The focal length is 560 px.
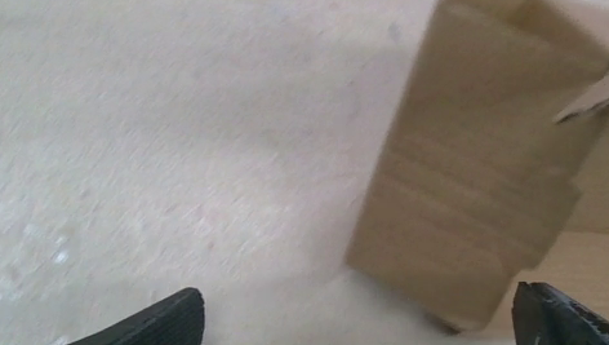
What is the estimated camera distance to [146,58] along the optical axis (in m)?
0.206

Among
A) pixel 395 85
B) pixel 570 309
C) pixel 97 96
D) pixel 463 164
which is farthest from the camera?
pixel 395 85

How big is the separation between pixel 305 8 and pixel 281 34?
0.061ft

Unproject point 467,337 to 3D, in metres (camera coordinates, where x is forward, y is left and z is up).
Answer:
(0.193, -0.059, -0.060)

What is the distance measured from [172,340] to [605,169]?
0.158 m

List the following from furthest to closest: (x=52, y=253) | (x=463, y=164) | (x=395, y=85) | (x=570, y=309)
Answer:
(x=395, y=85), (x=52, y=253), (x=463, y=164), (x=570, y=309)

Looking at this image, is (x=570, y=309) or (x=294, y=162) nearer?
(x=570, y=309)

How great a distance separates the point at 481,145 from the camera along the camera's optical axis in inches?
5.47

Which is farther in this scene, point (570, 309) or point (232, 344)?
point (232, 344)

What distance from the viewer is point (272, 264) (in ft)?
0.610

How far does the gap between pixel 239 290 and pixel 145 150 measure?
0.055 meters

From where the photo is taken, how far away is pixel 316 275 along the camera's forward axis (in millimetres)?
188

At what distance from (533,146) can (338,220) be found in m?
0.083

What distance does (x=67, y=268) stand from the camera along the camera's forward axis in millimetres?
169

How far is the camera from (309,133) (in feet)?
0.694

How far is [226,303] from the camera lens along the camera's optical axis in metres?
0.177

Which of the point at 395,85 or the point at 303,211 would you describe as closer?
the point at 303,211

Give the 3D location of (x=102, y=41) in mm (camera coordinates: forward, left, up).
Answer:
(204, 67, 44)

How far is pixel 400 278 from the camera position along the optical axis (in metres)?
0.164

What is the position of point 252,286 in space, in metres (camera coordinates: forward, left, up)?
(0.181, 0.016, -0.037)

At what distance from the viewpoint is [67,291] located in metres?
0.167

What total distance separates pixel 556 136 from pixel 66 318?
5.55 inches
